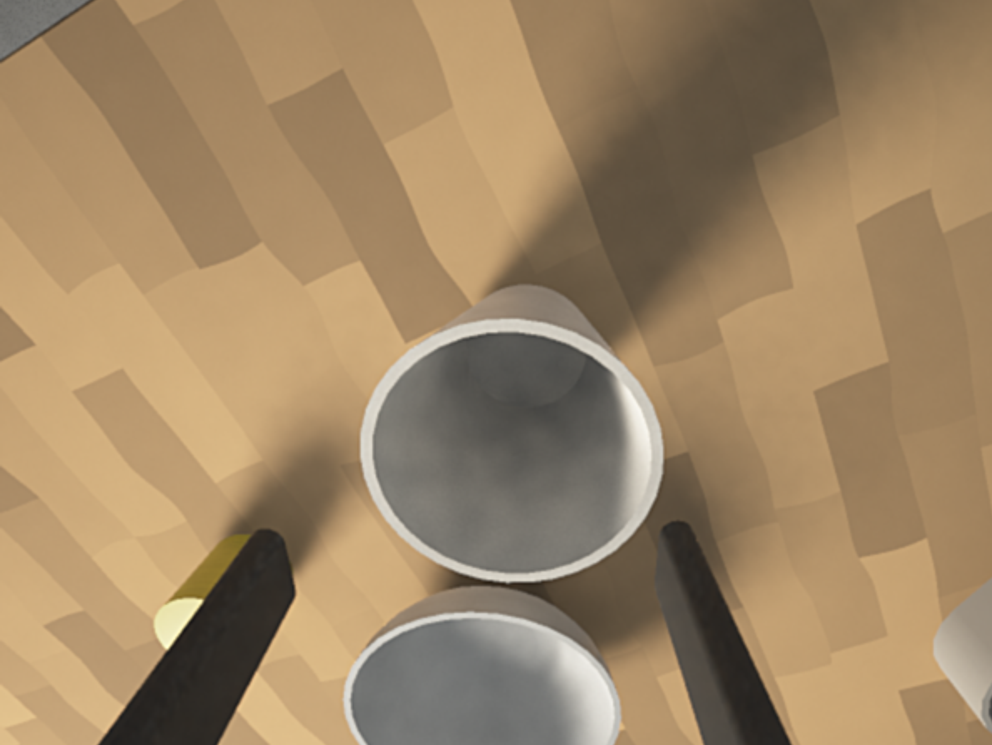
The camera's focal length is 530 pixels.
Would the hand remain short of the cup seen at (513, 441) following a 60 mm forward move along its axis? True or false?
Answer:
true
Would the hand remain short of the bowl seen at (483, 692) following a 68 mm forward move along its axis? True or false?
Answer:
true
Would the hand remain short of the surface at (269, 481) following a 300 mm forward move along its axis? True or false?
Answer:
false
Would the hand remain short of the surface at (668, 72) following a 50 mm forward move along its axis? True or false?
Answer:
true
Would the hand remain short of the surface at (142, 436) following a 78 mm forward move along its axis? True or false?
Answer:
true
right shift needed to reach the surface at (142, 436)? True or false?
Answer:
false
